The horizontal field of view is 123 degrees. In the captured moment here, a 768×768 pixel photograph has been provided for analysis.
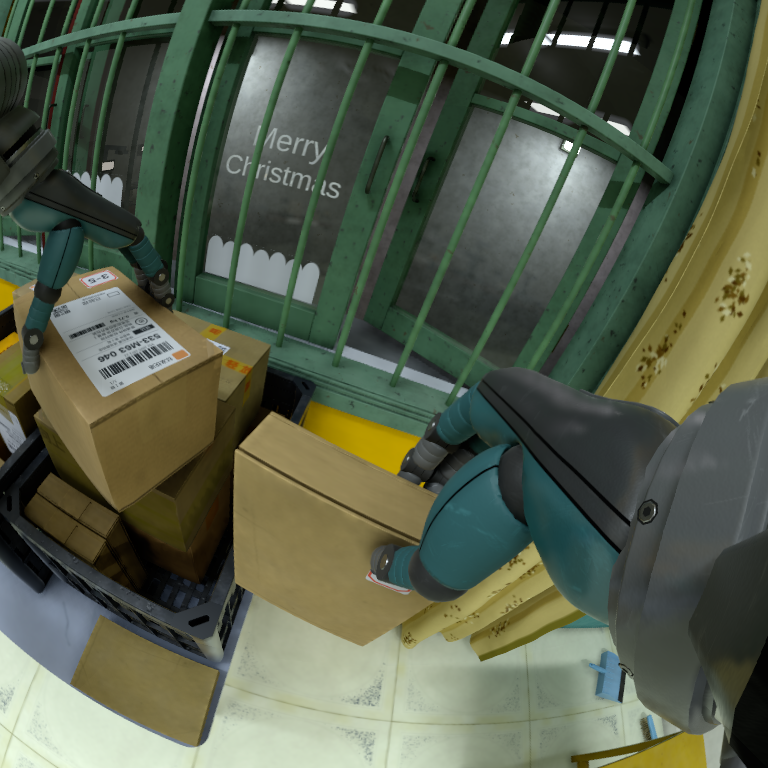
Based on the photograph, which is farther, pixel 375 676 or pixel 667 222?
pixel 375 676

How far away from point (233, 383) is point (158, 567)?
34.3 centimetres

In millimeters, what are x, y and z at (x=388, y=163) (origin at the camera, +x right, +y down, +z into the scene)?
(7, -365, 517)

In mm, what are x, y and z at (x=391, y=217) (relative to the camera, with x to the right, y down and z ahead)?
(52, -1163, 2323)

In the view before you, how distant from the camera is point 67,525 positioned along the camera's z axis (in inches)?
11.03

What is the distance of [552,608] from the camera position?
84.2 cm

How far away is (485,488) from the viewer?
0.084 meters

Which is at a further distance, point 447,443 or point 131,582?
point 131,582

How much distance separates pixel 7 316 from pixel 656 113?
1258 millimetres

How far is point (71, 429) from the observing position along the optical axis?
0.191 m

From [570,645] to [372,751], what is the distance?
3.471ft

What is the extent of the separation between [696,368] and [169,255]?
97.1 centimetres

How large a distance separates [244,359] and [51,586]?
52.0 centimetres

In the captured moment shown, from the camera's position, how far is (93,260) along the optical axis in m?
0.598

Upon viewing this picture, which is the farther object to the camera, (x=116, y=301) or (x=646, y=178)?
(x=646, y=178)

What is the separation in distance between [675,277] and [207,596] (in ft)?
2.829

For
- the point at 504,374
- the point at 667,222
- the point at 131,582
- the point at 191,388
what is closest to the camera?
the point at 504,374

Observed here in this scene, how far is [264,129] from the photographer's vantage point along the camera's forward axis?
447mm

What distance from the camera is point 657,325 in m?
0.473

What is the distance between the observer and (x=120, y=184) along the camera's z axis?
0.553 meters

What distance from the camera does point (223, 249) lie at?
0.634 metres

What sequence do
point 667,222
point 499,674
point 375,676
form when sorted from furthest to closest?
point 499,674 > point 375,676 > point 667,222

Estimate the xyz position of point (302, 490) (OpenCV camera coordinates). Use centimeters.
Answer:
(-3.7, 4.8, 15.5)
